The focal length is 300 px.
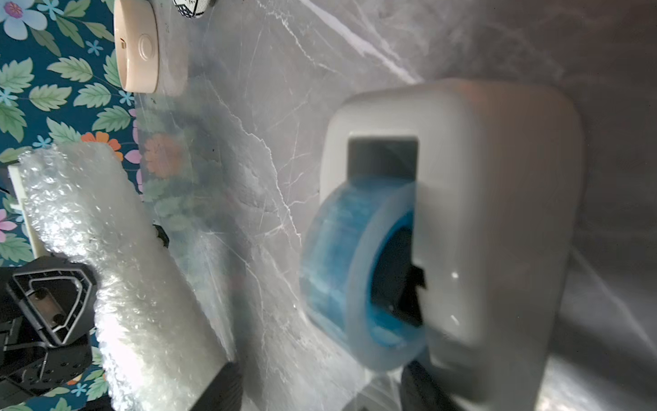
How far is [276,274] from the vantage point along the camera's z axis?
22.1 centimetres

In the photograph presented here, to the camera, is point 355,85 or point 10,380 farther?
point 10,380

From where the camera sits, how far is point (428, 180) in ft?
0.217

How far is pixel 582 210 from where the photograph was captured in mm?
88

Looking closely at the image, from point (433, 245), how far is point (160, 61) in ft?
1.549

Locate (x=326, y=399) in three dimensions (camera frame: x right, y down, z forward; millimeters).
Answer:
(-2, 113, 190)

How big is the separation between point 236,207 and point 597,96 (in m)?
0.238

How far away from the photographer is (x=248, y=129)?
0.231 metres

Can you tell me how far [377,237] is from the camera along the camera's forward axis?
0.069 m

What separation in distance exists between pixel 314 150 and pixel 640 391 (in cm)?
14.7

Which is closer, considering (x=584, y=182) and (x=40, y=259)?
(x=584, y=182)

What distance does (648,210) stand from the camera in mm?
79

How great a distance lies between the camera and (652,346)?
8.1cm

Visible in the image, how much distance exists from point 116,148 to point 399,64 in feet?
2.535

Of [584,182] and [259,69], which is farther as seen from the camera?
[259,69]

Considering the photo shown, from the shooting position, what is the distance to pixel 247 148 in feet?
0.774

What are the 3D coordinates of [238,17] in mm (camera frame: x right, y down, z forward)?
(-69, -133, 226)
